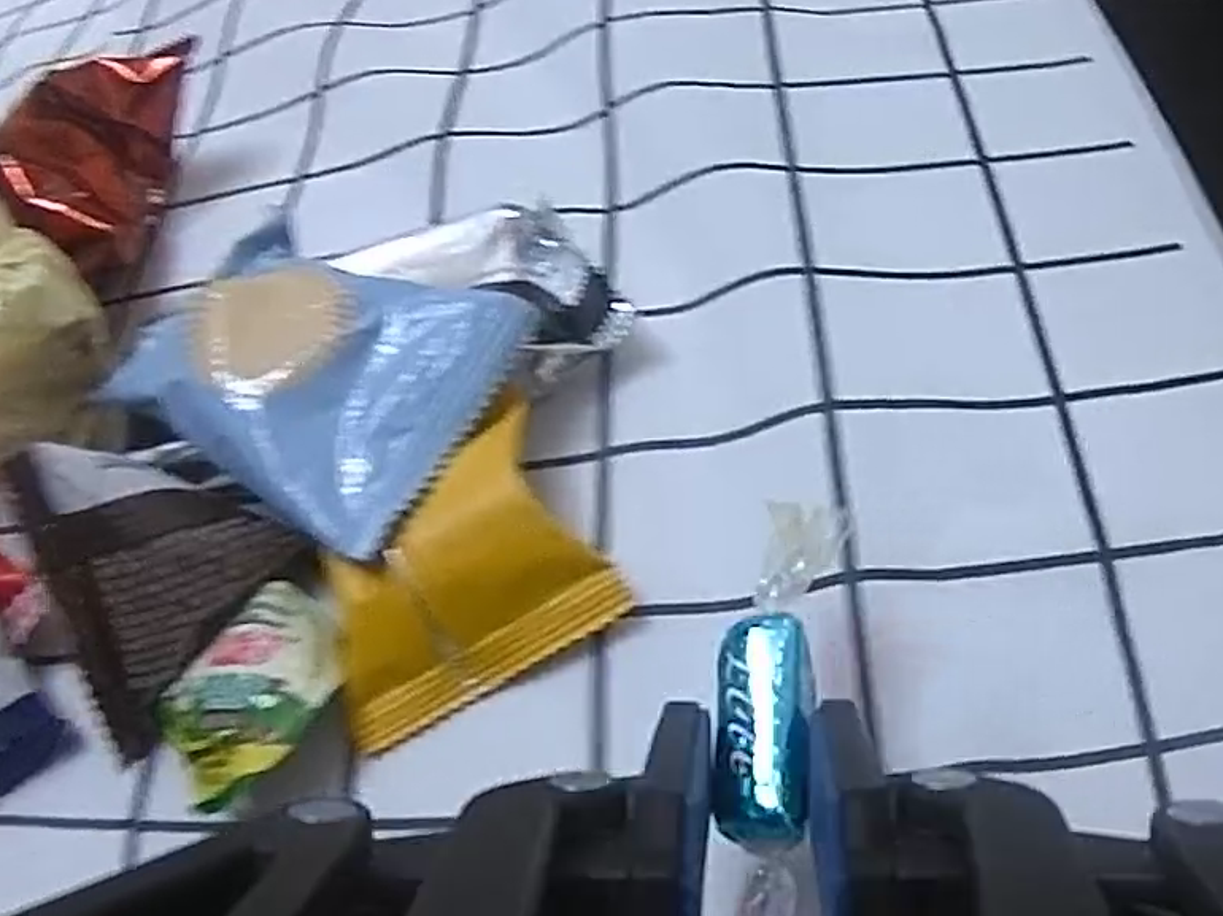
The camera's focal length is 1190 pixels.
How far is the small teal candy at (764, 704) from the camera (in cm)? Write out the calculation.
Actual size ≈ 2.8 cm
Endpoints: (757, 848), (770, 614)
Apparent size = √((770 − 757)² + (848 − 614)²) = 234 px
Depth = focal length × actual size ÷ apparent size = 1190 × 2.8 ÷ 234 = 14.2 cm
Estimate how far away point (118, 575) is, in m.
0.193
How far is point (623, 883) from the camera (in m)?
0.090
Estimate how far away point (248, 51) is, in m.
0.357
